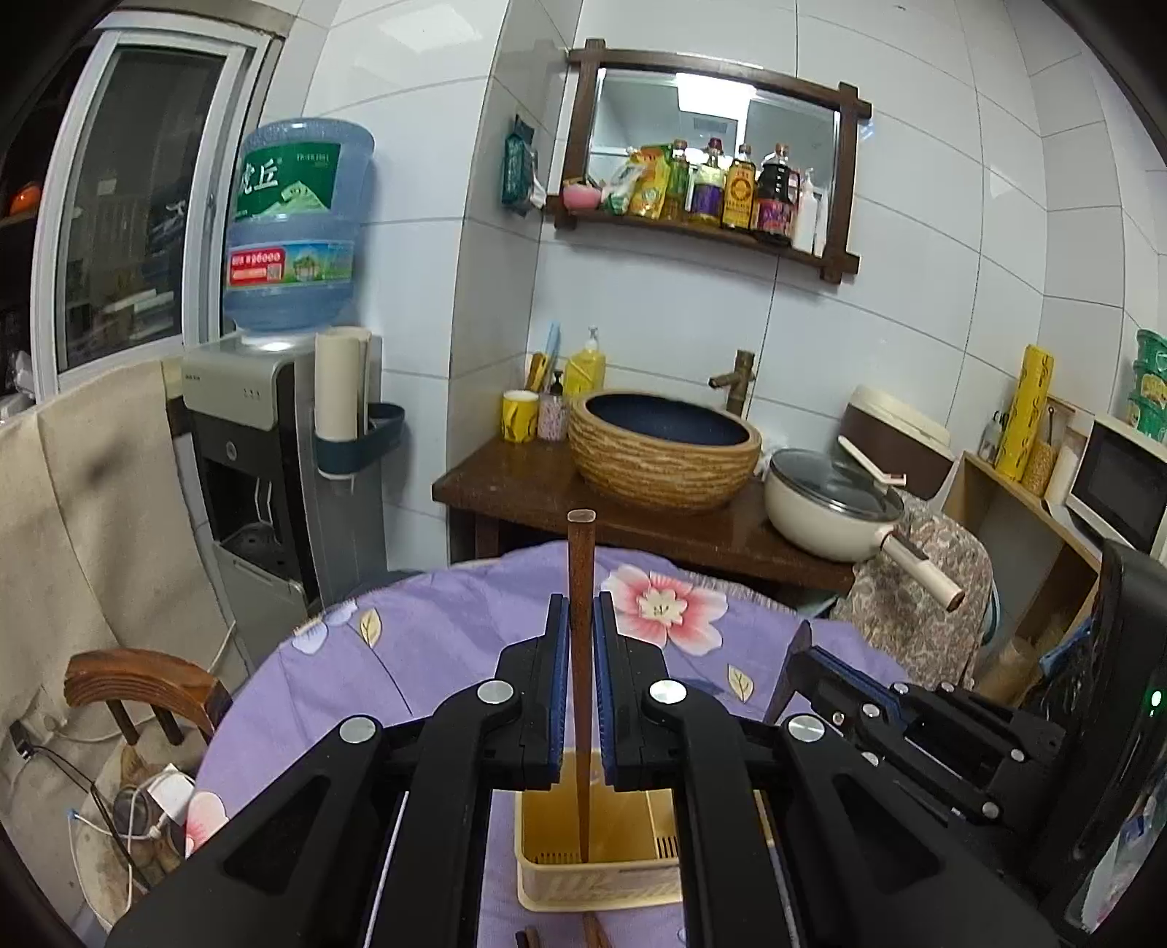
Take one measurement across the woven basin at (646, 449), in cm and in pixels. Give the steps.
Physical size ≈ 34.3 cm
Opposite edges: (569, 432), (751, 473)
Size in pixels = √((751 - 569)² + (473 - 432)²) = 187 px
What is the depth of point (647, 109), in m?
0.81
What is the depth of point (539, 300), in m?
1.07
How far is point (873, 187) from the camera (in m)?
0.75
